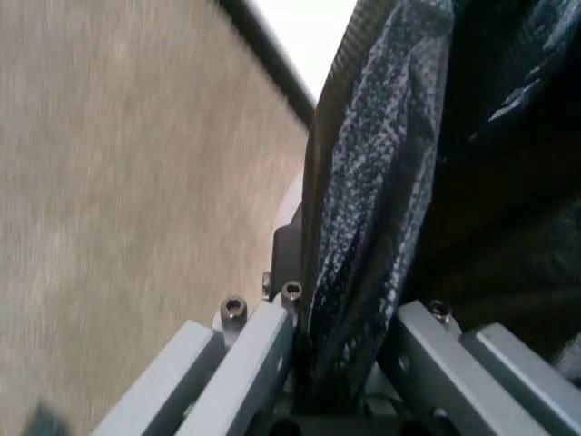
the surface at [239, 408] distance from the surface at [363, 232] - 4.5 cm
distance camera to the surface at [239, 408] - 6.0 cm
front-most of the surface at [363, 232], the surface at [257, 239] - the surface at [363, 232]
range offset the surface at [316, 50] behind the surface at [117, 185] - 11.2 cm
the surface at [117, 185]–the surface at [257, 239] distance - 23.8 cm
